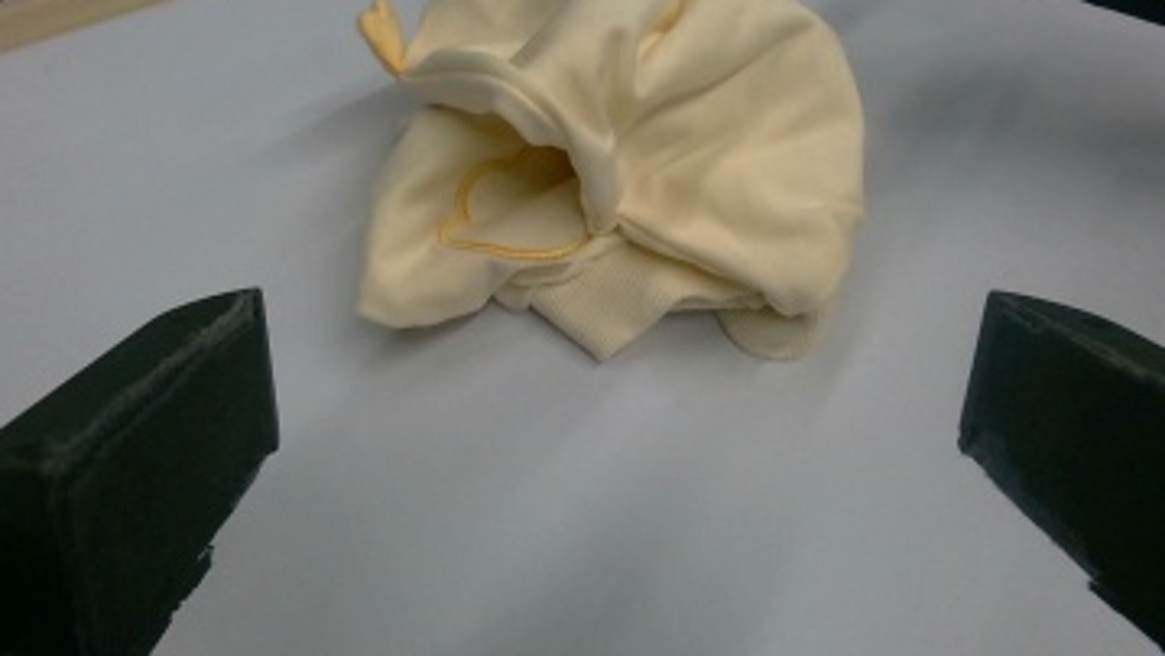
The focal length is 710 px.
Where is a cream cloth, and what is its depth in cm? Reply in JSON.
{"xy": [618, 183], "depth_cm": 20.6}
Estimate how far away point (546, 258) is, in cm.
21.4
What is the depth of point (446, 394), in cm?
21.4
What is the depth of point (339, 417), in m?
0.20
